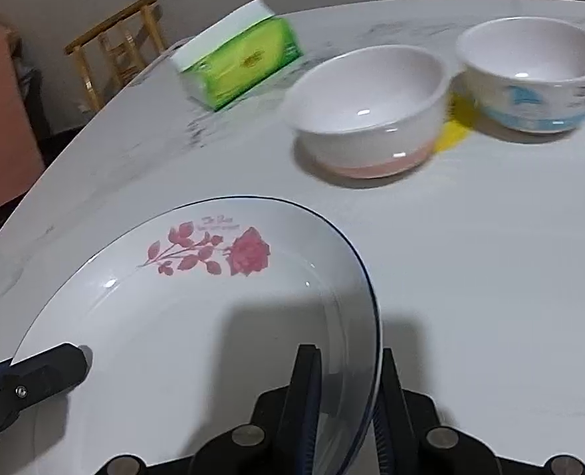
**The spot at (339,305) further away than the spot at (257,294)?**
nope

**need distance the spot at (252,258) to the spot at (62,14)
Answer in a sentence.**
The segment joining the spot at (252,258) and the spot at (62,14) has a length of 205.4 centimeters.

**Is the spot at (191,145) nearer to the point the photo was taken from than the spot at (92,101)?**
yep

**Can you tell how far the spot at (252,258) is from the camera? Answer in a sentence.**
The z-distance from the camera to the spot at (252,258) is 17.8 centimeters.

**How far does the spot at (62,14) lie from the point of view of this shot? Answer in a sentence.**
Relative to the camera, the spot at (62,14) sits at a depth of 152.4 centimeters.

**Estimate depth: the spot at (76,438). Answer in a sentence.**
Measured from the camera, the spot at (76,438) is 15.0 centimeters away.

